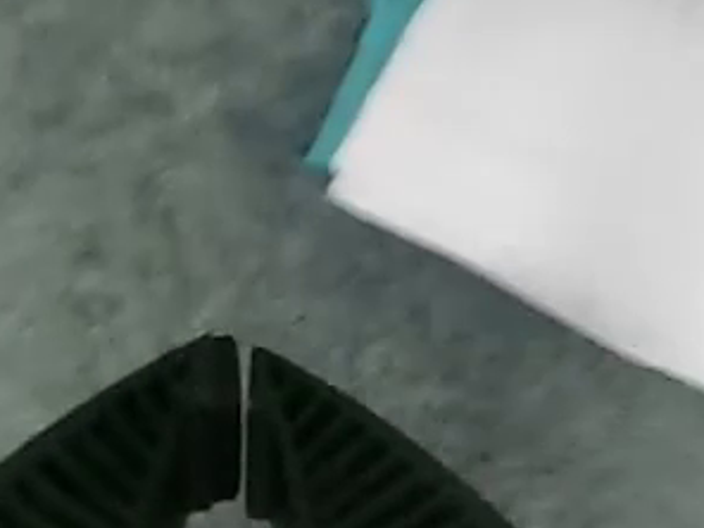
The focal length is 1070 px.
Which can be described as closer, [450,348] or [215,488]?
[215,488]

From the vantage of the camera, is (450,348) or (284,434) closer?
(284,434)

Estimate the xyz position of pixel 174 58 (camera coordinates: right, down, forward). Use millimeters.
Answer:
(-40, -46, 235)

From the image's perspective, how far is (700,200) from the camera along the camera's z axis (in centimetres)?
21.4

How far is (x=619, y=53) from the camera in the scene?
205 millimetres

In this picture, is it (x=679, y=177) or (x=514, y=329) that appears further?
(x=514, y=329)

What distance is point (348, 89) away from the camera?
229mm

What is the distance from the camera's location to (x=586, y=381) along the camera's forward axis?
0.260 metres

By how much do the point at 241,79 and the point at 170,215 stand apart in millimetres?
36

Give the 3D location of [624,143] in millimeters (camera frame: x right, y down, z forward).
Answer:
(53, -23, 210)

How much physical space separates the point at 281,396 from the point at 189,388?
0.011 metres

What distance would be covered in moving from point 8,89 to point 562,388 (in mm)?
146

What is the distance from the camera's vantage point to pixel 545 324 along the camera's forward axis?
10.06 inches

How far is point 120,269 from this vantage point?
0.248m

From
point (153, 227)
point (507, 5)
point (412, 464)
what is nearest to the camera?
point (412, 464)

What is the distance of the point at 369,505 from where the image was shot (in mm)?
104

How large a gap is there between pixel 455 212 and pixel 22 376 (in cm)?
11.3

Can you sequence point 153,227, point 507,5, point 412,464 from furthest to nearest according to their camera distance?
point 153,227 → point 507,5 → point 412,464

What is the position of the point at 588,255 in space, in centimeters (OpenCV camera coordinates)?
(4.8, -0.2, 21.8)

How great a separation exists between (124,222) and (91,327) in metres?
0.027

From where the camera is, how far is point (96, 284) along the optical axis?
249 millimetres

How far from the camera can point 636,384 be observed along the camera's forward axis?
260 mm
